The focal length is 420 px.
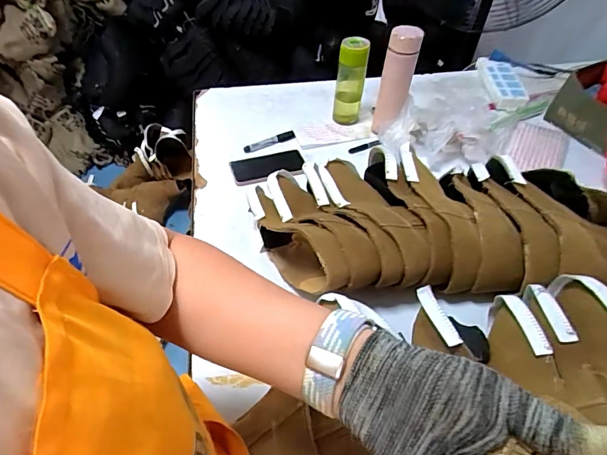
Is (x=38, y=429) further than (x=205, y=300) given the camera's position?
No

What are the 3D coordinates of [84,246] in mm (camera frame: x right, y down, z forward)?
(-124, 11, 224)

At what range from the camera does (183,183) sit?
187.0cm

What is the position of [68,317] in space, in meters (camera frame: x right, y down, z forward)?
(-0.114, 0.044, 0.189)

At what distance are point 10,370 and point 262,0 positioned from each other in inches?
82.06

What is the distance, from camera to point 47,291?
184 mm

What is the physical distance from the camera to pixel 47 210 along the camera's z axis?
0.646 feet

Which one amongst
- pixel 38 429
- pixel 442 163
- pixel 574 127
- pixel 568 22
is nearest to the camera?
pixel 38 429

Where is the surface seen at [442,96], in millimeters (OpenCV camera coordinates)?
(341, -324, 1102)

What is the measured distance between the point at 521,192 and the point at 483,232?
97 mm

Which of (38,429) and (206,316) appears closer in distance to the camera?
(38,429)

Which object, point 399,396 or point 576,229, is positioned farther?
point 576,229

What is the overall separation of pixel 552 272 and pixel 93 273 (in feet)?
2.134

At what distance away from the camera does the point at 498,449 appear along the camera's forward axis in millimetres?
225

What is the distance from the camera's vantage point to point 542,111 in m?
1.153

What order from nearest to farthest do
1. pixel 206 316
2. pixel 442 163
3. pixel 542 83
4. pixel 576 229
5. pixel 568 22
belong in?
pixel 206 316
pixel 576 229
pixel 442 163
pixel 542 83
pixel 568 22

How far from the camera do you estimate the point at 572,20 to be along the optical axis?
147.7 centimetres

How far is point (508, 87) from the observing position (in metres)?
1.212

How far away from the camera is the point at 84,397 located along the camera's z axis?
0.588 ft

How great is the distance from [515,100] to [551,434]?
3.754 feet

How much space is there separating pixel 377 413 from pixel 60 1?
8.193 ft

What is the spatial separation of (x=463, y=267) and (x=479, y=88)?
75.7cm

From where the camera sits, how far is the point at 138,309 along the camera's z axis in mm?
267
